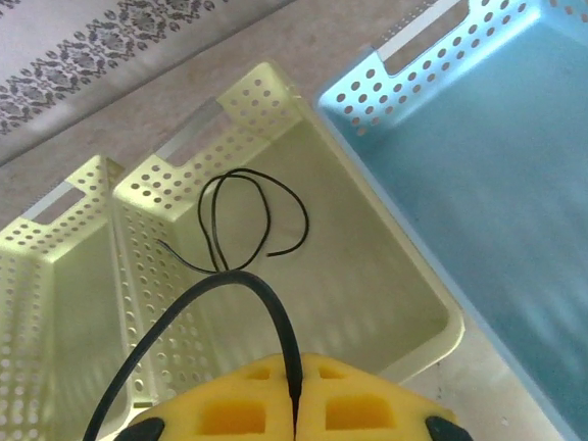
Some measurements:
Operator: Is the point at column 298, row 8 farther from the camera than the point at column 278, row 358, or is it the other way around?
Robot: point at column 298, row 8
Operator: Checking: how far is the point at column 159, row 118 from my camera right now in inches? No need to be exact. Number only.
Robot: 22
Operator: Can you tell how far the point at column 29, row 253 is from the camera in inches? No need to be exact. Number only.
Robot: 20
